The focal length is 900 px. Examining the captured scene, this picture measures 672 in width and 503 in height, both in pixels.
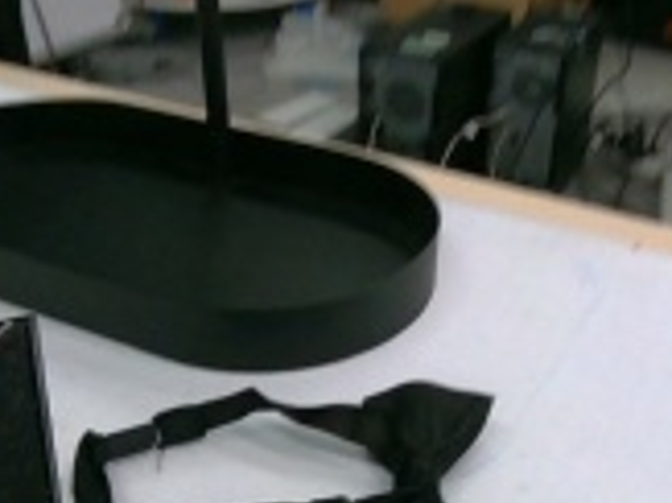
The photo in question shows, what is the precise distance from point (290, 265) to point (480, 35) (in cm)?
142.6

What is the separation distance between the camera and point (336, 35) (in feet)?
9.612

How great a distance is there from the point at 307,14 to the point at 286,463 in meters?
2.840

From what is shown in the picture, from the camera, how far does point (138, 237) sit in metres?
0.440

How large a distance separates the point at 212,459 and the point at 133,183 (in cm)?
22.8

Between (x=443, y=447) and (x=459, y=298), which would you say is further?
(x=459, y=298)

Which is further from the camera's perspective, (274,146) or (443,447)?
(274,146)

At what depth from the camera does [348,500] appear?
260 mm

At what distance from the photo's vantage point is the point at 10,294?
38.3 cm

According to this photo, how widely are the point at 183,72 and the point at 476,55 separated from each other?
1.293 metres

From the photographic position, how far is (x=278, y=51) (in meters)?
2.782

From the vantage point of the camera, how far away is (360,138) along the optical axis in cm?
177.8

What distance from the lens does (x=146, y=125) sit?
503 mm

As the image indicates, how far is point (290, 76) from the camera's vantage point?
2605 millimetres

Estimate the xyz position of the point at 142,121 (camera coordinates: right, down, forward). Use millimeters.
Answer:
(-107, -71, 504)

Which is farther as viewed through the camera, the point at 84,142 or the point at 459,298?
the point at 84,142

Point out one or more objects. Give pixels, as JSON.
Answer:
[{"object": "bow tie", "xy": [307, 496]}]

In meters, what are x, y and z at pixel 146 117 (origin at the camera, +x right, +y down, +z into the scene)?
(-0.104, -0.073, 0.502)
